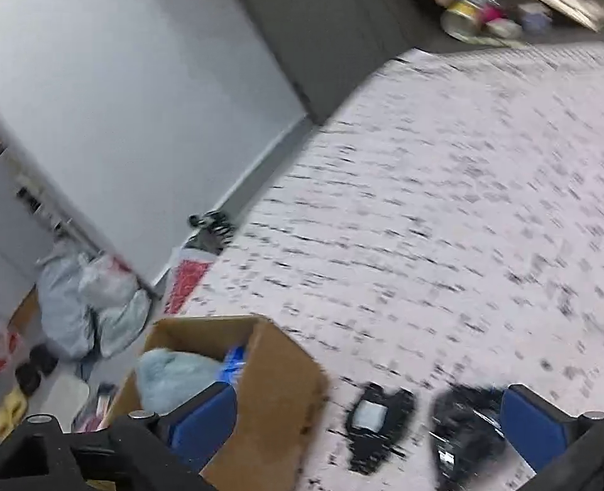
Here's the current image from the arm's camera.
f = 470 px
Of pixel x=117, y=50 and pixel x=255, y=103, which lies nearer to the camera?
Pixel x=117, y=50.
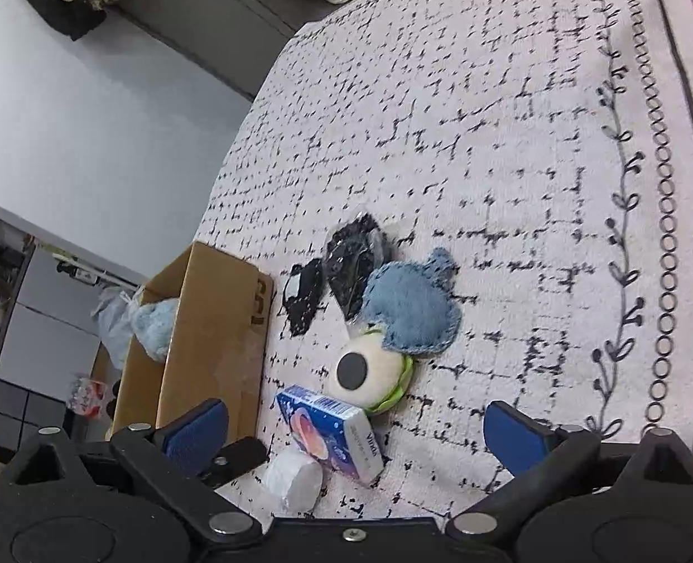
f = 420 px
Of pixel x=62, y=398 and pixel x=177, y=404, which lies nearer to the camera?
Pixel x=177, y=404.
